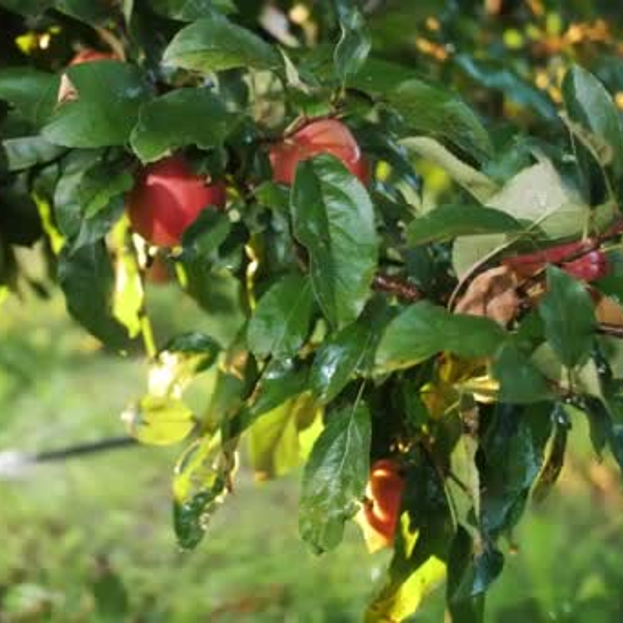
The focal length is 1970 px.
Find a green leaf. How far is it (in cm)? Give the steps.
Pixel: (336, 235)
Edges: (321, 155), (352, 321)
Size in pixels = √((352 − 321)² + (321 − 155)²) = 169 px
Actual size ≈ 10.1 cm
Depth = focal length × actual size ÷ size in pixels = 1970 × 10.1 ÷ 169 = 117.7 cm
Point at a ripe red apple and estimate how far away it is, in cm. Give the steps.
Pixel: (319, 144)
Edges: (270, 153), (357, 146)
Size in pixels = √((357 − 270)² + (153 − 146)²) = 87 px
Actual size ≈ 5.7 cm
Depth = focal length × actual size ÷ size in pixels = 1970 × 5.7 ÷ 87 = 129.1 cm
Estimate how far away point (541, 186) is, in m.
1.212
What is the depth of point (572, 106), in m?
1.207
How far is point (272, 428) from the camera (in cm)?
142.4
